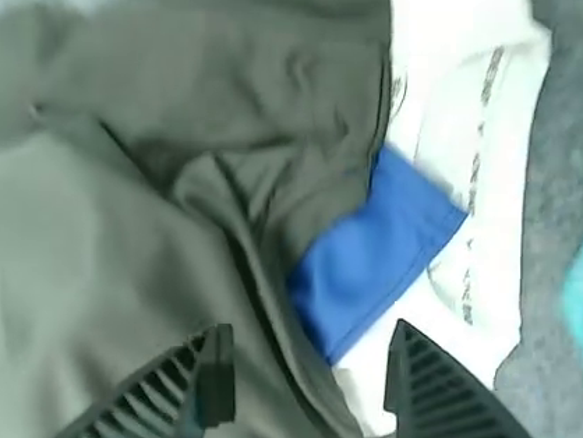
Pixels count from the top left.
From the viewpoint of this photo, the olive shirt located at x=134, y=208 is 243 mm away.
Of pixel x=183, y=200 and pixel x=106, y=424, the one sitting further away is pixel x=183, y=200.
Comparing how far pixel x=448, y=421 and pixel x=434, y=81 are from the camera, the farther is pixel x=434, y=81.
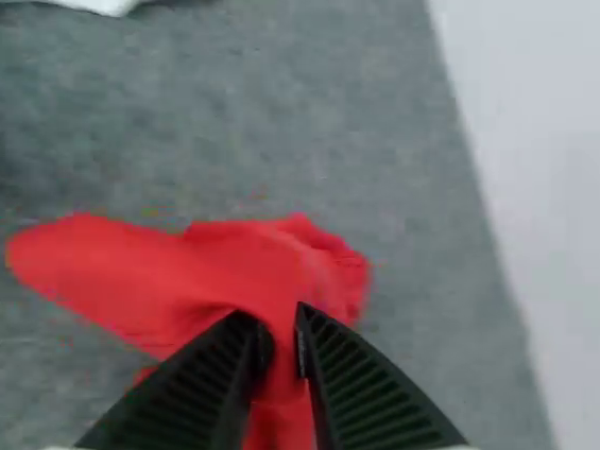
From the viewpoint of this photo, pixel x=552, y=311 is 430 mm away.
Of pixel x=360, y=111 and pixel x=191, y=205, the one sitting further away is pixel x=360, y=111.
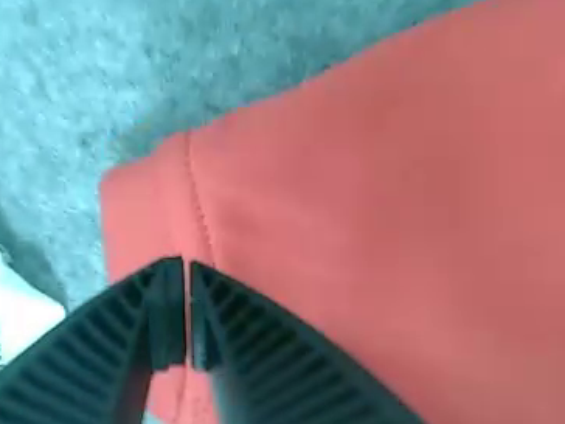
From the viewpoint of this photo, pixel x=169, y=294 is 123 mm away.
Of pixel x=365, y=171 and pixel x=75, y=334, the one sitting further away is pixel x=365, y=171.
